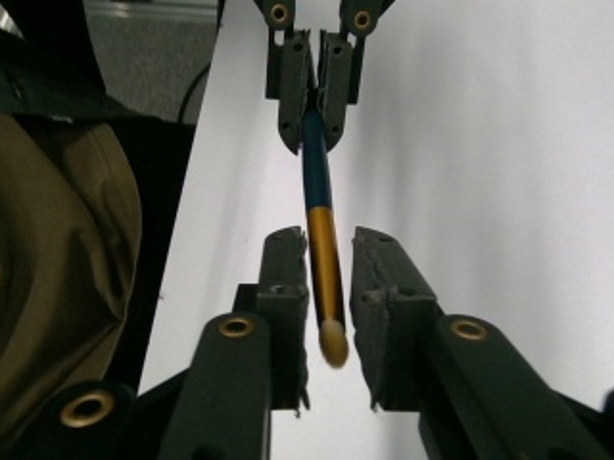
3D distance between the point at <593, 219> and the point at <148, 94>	44.2 in
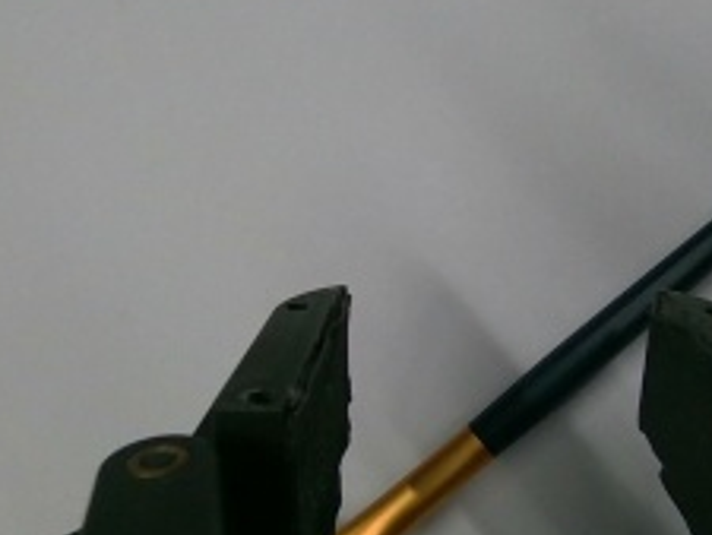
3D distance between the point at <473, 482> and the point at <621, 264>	1.9 in
